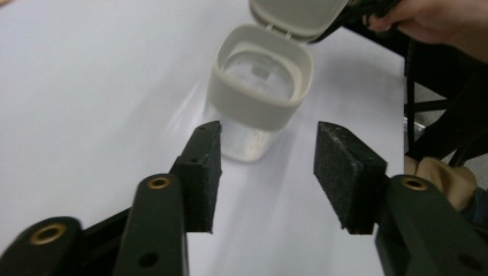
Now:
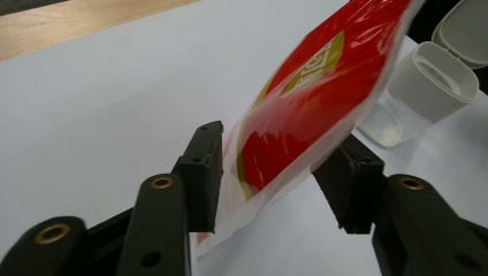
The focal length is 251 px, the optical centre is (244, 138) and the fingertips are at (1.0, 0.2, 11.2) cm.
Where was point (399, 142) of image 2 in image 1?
[261, 154]
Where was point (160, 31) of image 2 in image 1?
out of view
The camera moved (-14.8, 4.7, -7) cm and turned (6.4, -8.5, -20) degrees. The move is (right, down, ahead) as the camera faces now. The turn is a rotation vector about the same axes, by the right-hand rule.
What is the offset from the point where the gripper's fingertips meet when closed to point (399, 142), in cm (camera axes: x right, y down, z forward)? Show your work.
Match in image 1: (261, 154)
Lens distortion: small
Without the rotation = (261, 154) rotated by (-6.4, 8.5, 20) degrees = (287, 194)
Parallax in x = 287 - 399 = -112 px
Pixels from centre = 287 - 244 = 43 px
Depth = (focal length * move right - pixels from centre * move ahead) / parallax = (251 * (-14.8) - 43 * (-7)) / (-112) = (-3714.8 - (-301)) / (-112) = -3413.8 / (-112) = 30.5 cm
Right of the camera ≈ 19.2 cm
Down from the camera ≈ 0.5 cm
Offset = (right, down, depth) - fingertips = (19.2, 0.5, 30.5) - (1.0, 0.2, 11.2) = (18.2, 0.3, 19.3) cm
Between the fingers? no
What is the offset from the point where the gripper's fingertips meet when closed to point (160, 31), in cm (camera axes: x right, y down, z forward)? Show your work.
Match in image 1: out of view, so can't triangulate
Estimated depth ≈ 30.6 cm
Right of the camera = (x - centre x) * depth / focal length = (160 - 244) * 30.6 / 251 = -10.2 cm
Down from the camera = (y - centre y) * depth / focal length = (31 - 138) * 30.6 / 251 = -13.0 cm
Offset = (right, down, depth) - fingertips = (-10.2, -13.0, 30.6) - (1.0, 0.2, 11.2) = (-11.2, -13.2, 19.4) cm
Between the fingers? no
